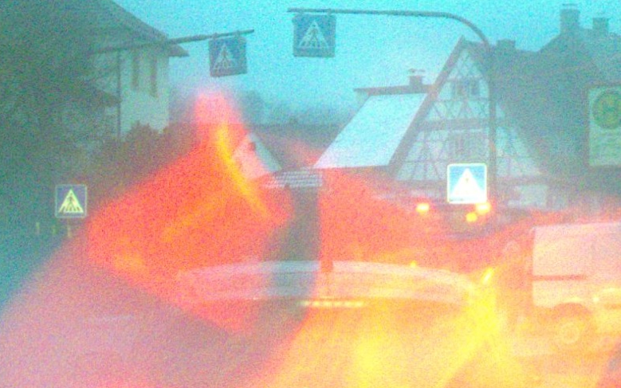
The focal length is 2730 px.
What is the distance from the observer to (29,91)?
53.6 m

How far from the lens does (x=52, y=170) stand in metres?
62.4

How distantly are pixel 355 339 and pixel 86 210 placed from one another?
5405cm

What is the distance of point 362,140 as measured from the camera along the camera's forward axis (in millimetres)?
53187

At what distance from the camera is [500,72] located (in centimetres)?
5308

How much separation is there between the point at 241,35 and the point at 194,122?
453 inches

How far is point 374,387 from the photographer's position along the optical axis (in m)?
8.62

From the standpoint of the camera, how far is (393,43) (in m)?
53.1

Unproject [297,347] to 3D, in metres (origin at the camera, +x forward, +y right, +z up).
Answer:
(8.66, -0.04, -0.48)

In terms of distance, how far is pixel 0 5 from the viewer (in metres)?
38.1

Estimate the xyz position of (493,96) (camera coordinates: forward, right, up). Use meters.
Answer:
(53.13, 3.55, 1.89)

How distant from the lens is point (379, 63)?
53.2 m

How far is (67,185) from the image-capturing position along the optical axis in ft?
205

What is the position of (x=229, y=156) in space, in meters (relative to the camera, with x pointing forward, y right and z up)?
(72.21, -2.14, 0.97)

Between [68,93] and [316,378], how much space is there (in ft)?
177
